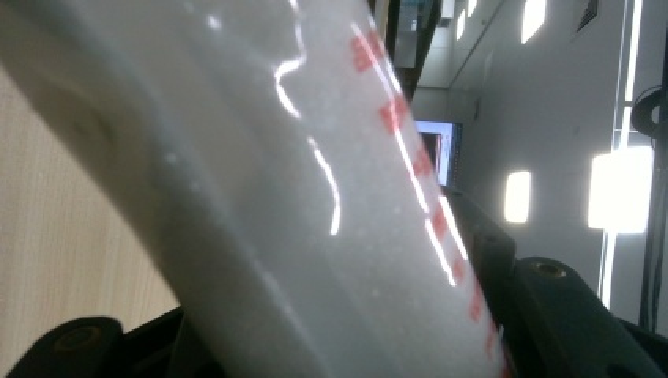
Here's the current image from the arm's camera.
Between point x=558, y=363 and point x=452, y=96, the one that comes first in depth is point x=558, y=363.
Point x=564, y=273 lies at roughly 74 millimeters from the camera.
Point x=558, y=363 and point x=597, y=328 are 12 millimeters apart.
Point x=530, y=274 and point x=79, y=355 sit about 89 millimeters from each other.
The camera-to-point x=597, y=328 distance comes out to 60 millimeters.
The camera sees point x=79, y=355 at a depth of 60 millimeters.
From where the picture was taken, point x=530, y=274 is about 74 millimeters away.
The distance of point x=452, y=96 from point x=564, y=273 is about 4023 millimeters.
